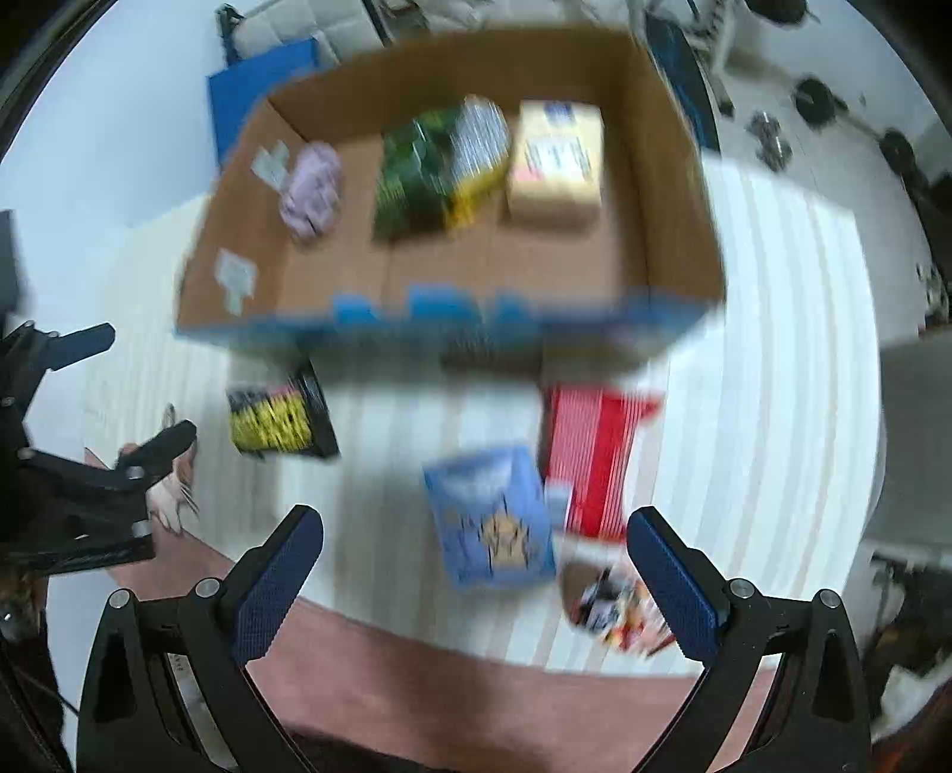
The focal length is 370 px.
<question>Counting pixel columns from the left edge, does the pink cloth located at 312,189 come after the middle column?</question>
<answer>no</answer>
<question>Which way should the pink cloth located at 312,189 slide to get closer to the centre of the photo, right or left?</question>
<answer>right</answer>
